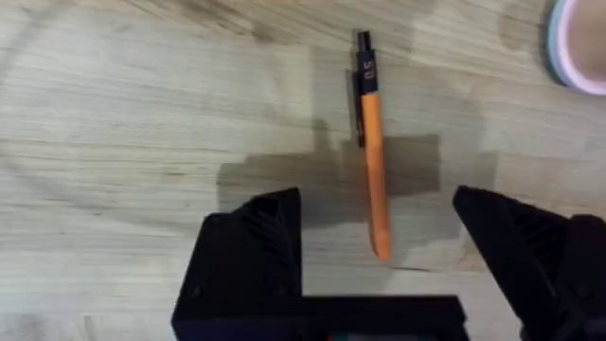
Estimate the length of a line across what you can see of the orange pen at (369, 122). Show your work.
Physical size: about 14.3 cm
Opposite edges: (361, 32), (381, 259)
Apparent size = sqrt((381 - 361)^2 + (259 - 32)^2) = 228 px
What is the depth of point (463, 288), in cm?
25.9
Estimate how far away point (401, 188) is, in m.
0.225
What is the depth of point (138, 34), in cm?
17.5
